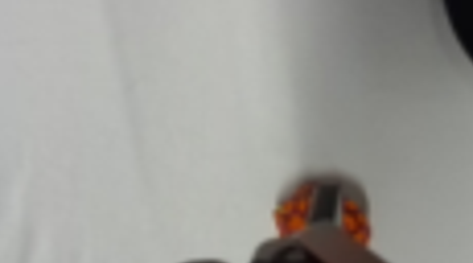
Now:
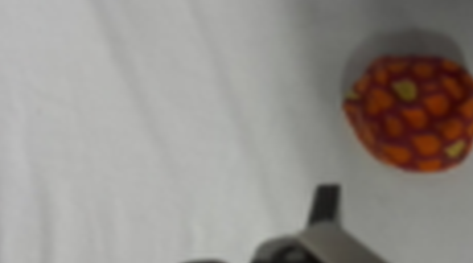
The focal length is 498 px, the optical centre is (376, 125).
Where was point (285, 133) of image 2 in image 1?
[229, 221]
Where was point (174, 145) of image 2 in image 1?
[143, 215]
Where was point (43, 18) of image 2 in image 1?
[65, 109]
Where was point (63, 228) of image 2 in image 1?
[39, 260]
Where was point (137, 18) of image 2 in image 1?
[136, 123]
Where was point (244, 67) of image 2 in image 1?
[208, 171]
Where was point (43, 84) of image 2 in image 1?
[52, 154]
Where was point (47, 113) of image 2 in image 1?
[49, 174]
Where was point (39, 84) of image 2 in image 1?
[48, 153]
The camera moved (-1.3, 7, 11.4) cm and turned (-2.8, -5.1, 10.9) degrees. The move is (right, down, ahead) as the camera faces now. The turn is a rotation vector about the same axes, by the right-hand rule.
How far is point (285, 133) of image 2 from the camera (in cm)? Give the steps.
In image 1: (229, 221)
Lens distortion: small
Corrected for the turn = (229, 221) rotated by (2.8, 5.1, -10.9) degrees = (295, 216)
Shift in y = 216 - 133 = 83 px
Pixels from centre = 216 - 125 = 91 px
Depth = (focal length * move down - pixels from centre * move ahead) / shift = (498 * 7 - 91 * 11.4) / 83 = (3486 - 1037.4) / 83 = 2448.6 / 83 = 29.5 cm
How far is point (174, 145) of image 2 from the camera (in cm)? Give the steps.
In image 1: (143, 215)
Lens distortion: small
Corrected for the turn = (143, 215) rotated by (2.8, 5.1, -10.9) degrees = (214, 224)
Shift in y = 224 - 145 = 79 px
Pixels from centre = 224 - 125 = 99 px
Depth = (focal length * move down - pixels from centre * move ahead) / shift = (498 * 7 - 99 * 11.4) / 79 = (3486 - 1128.6) / 79 = 2357.4 / 79 = 29.8 cm
